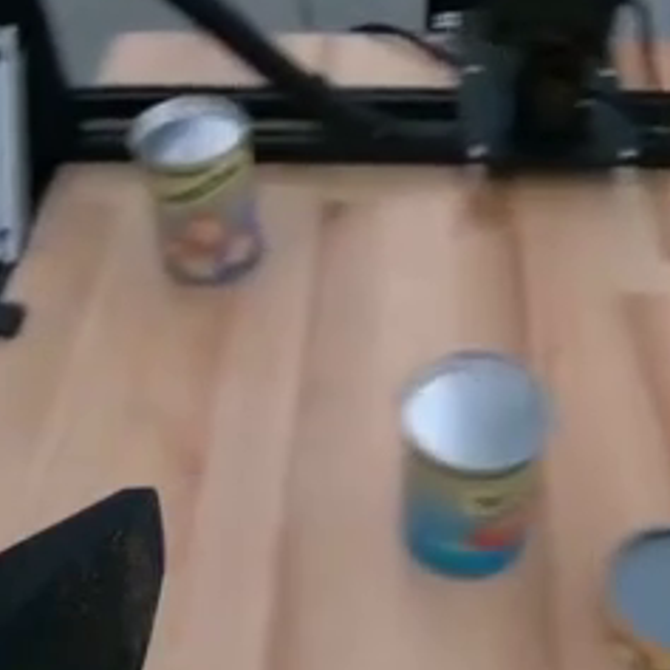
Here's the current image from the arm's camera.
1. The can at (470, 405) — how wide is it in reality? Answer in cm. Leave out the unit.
5.8
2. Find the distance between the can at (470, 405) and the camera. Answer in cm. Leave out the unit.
41.5
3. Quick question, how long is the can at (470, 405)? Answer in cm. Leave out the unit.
11.0
